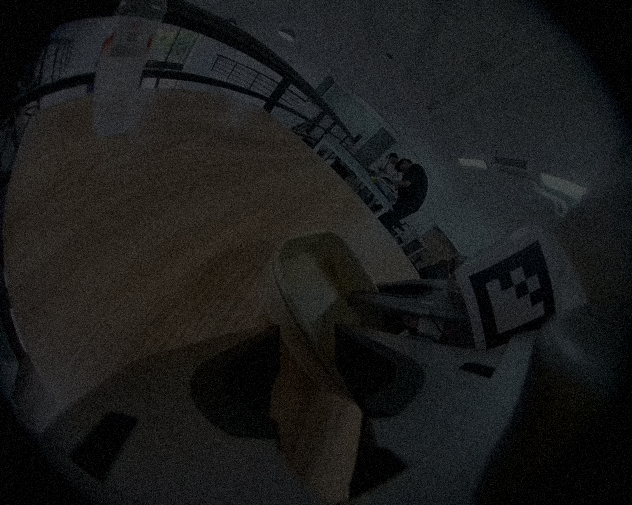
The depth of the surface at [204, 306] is 0.09 m.
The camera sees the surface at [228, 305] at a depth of 0.11 m.
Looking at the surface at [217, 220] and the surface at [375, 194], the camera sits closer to the surface at [217, 220].
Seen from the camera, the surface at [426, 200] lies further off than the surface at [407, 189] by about 2.23 m.
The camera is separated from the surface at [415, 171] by 1.59 m.
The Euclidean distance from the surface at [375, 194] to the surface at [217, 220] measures 1.77 m.
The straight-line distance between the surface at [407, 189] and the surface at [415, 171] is 0.28 m.
